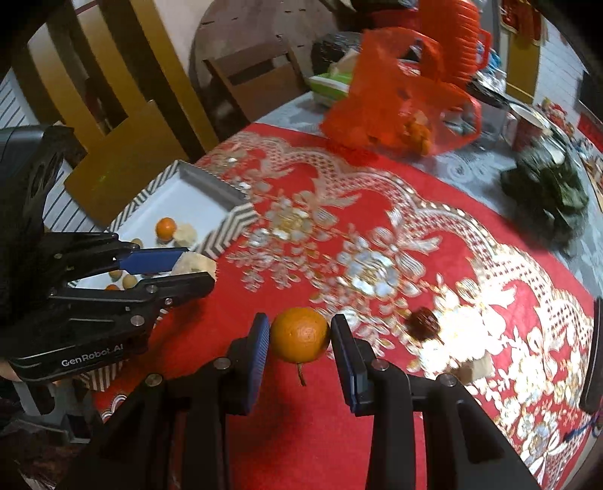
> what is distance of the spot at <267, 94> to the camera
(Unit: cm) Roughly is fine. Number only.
72
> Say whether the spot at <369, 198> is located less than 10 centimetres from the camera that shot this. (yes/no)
no
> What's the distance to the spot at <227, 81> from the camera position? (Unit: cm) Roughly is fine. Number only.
59
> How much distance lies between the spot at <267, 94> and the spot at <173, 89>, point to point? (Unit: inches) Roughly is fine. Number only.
14
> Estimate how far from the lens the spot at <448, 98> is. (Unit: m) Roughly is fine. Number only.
0.20
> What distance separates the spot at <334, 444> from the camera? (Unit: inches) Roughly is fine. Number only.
6
